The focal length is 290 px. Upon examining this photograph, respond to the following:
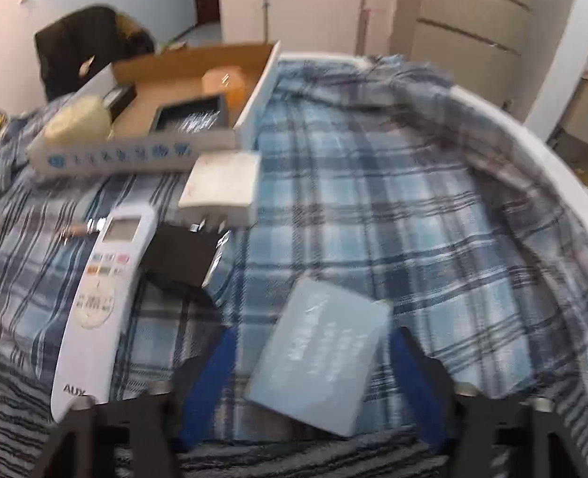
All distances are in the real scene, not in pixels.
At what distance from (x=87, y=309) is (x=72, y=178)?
0.17 metres

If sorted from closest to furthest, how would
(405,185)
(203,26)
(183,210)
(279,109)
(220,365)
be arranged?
(220,365) → (183,210) → (405,185) → (279,109) → (203,26)

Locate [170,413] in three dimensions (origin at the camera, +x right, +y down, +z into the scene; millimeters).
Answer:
(-35, 47, 64)

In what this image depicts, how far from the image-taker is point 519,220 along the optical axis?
163mm

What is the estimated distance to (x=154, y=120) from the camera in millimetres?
224

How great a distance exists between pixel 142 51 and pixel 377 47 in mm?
1229

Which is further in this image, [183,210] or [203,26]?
[203,26]

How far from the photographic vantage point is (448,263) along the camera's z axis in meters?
0.16

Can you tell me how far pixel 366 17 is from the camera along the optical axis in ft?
3.38

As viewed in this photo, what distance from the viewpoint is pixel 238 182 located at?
173 mm

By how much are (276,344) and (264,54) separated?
30.6 cm

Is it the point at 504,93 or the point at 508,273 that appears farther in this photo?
the point at 504,93

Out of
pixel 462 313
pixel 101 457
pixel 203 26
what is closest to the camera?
pixel 101 457

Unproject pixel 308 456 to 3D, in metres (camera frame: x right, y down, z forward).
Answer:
(0.004, 0.082, 0.087)

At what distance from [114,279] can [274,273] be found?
91mm

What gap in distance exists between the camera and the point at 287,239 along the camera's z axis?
17.2 centimetres

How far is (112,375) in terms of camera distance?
0.365ft

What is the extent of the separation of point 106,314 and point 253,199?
10.5cm

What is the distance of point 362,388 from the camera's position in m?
0.10

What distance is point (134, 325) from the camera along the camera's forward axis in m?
0.14

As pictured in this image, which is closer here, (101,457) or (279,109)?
(101,457)

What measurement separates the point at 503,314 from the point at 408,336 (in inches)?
3.81

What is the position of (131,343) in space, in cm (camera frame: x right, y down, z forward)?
(-8.9, 5.5, 13.3)
